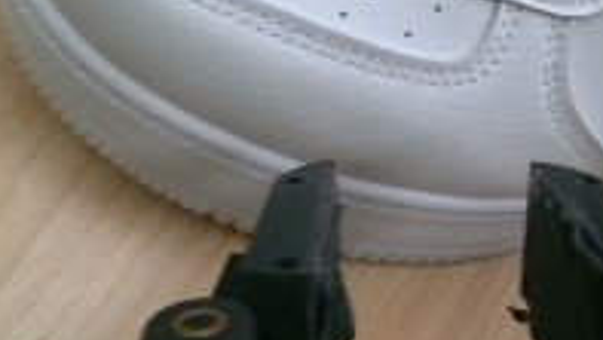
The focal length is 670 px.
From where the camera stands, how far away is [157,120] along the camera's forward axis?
0.131 meters

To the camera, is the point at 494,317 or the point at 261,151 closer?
the point at 261,151

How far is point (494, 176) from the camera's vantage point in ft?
0.465

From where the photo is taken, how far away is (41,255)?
142 mm

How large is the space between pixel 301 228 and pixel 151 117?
0.057 m

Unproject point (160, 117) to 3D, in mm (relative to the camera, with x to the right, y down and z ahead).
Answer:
(-26, -10, 130)

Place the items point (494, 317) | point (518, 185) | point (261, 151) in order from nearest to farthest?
point (261, 151) → point (518, 185) → point (494, 317)

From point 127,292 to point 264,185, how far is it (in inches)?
1.62

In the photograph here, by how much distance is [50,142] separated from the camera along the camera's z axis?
0.154 meters

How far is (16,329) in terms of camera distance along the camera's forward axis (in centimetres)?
13.4

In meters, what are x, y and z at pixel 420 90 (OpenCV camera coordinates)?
(0.024, -0.015, 0.130)

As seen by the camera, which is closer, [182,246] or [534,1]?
[534,1]

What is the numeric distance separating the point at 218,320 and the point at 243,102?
62 millimetres

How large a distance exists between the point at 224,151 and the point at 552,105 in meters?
0.069

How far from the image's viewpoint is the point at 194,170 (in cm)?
13.3

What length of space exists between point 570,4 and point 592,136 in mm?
31

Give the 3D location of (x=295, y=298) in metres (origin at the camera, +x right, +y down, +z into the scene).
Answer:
(-0.001, 0.014, 0.074)

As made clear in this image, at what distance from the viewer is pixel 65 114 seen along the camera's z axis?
0.144 m

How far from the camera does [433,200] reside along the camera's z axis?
0.144m

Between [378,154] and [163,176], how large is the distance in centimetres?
4.6

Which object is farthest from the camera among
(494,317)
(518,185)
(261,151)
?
(494,317)

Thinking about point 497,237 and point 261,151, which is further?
point 497,237

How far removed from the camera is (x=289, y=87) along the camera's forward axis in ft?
0.412
